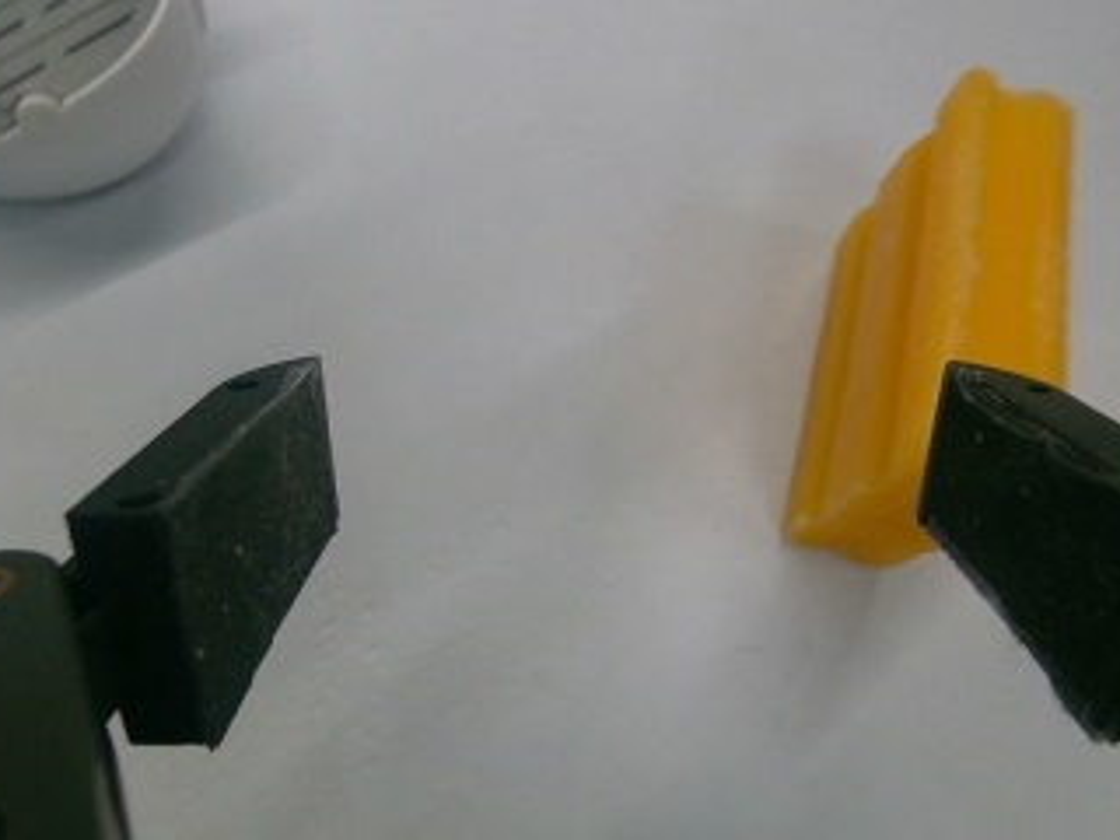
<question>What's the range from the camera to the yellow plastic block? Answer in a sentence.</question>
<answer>From the lens, the yellow plastic block is about 15.9 cm away.</answer>
